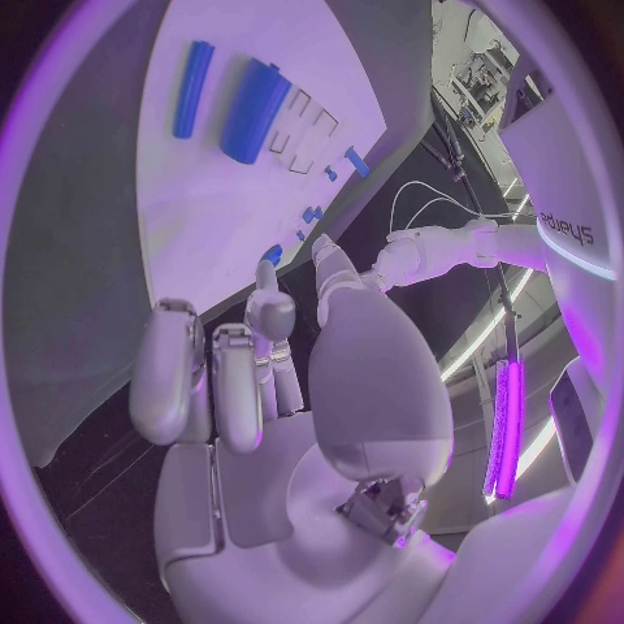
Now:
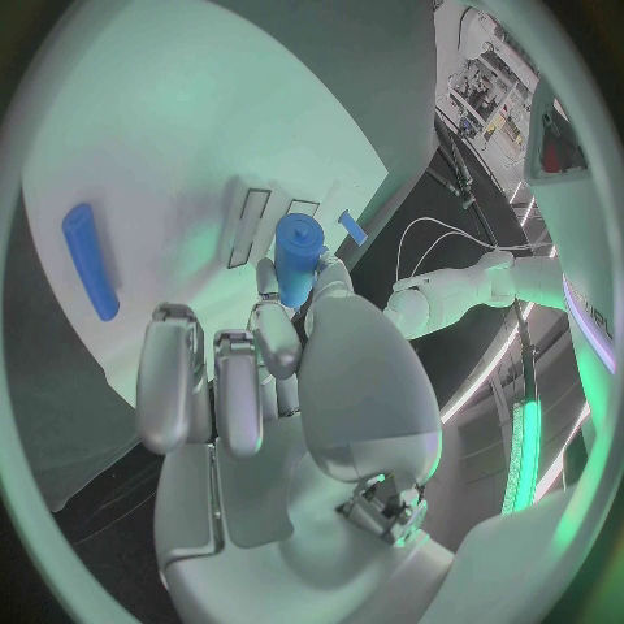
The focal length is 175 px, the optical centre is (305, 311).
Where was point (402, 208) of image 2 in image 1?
[397, 172]
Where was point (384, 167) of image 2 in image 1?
[384, 120]
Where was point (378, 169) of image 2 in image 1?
[379, 120]
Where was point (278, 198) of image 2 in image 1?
[313, 104]
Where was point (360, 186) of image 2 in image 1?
[364, 129]
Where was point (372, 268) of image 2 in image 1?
[366, 227]
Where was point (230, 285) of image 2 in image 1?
[260, 177]
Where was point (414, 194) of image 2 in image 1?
[408, 160]
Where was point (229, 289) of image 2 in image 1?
[258, 181]
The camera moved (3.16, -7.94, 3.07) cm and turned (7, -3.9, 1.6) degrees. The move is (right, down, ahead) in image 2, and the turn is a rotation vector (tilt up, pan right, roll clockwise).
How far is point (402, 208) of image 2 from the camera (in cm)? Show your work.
Match in image 1: (397, 172)
Lens distortion: too large to triangulate
Estimated depth ≈ 60.2 cm
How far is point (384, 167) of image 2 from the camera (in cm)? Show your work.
Match in image 1: (384, 120)
Lens distortion: too large to triangulate
Estimated depth ≈ 22.4 cm
